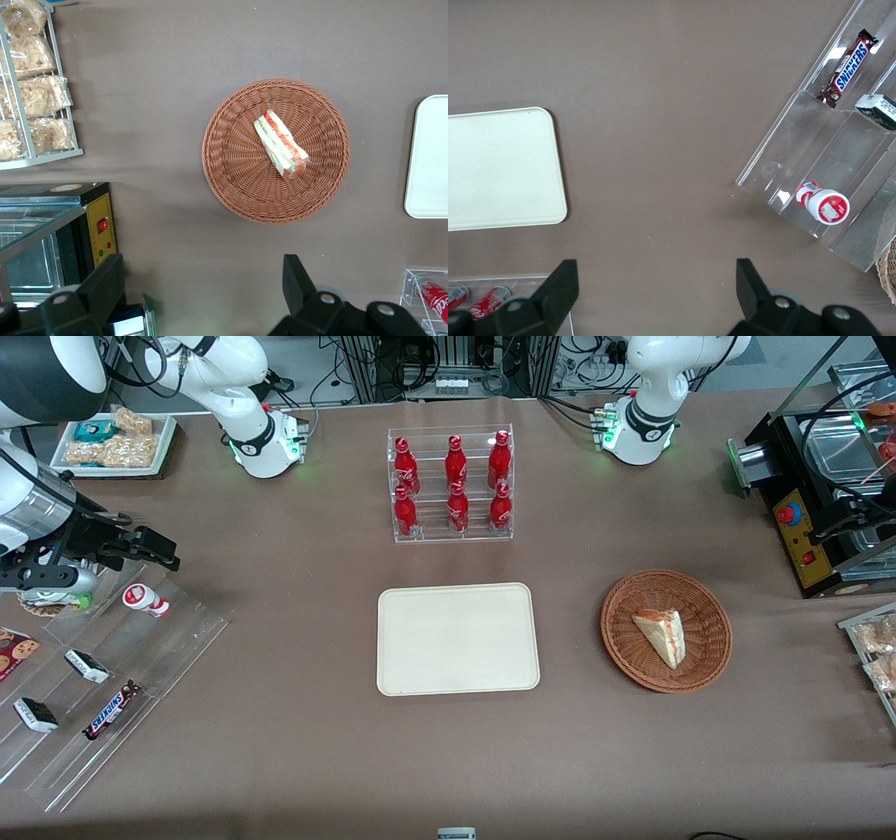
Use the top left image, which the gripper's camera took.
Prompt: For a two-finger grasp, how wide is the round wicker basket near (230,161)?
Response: 29.2 centimetres.

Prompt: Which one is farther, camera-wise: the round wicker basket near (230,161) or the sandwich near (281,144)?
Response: The round wicker basket.

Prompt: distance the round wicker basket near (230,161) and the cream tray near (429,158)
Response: 42.8 centimetres.

